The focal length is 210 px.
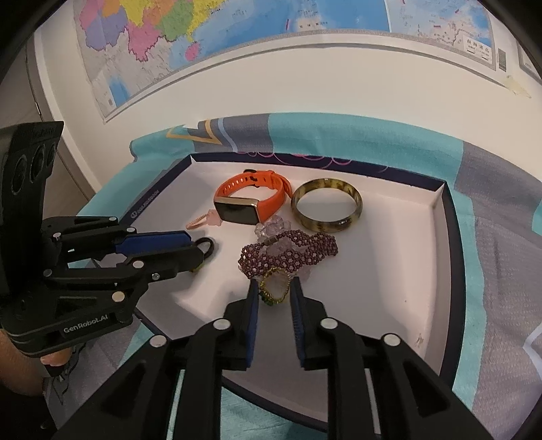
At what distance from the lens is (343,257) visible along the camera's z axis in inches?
5.55

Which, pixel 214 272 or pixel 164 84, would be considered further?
pixel 164 84

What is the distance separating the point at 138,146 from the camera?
1.362 ft

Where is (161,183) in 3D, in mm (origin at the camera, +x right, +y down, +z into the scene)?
(-138, -63, 226)

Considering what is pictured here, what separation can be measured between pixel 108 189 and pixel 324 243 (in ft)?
1.510

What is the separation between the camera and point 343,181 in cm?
17.8

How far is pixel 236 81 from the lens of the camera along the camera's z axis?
0.238 m

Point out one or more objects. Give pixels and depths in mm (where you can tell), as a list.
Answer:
- small gold-and-green beaded ring [274,288]
- map [236,40]
- tortoiseshell bangle [327,204]
- purple beaded bracelet [291,252]
- orange smartwatch [250,200]: 164 mm
- white shallow box tray [389,270]: 126 mm

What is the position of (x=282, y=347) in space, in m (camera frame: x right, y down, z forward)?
(0.006, 0.067, 0.111)

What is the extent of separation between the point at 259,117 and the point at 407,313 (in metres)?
0.284

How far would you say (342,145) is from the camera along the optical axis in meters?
0.226

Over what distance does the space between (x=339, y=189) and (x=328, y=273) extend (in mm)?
89

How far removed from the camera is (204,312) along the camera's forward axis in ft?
0.441

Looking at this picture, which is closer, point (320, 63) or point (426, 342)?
point (426, 342)

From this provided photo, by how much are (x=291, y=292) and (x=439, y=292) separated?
0.336 feet

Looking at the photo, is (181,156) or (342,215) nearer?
(342,215)

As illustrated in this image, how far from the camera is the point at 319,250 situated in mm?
139

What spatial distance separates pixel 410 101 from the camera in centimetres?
15.9
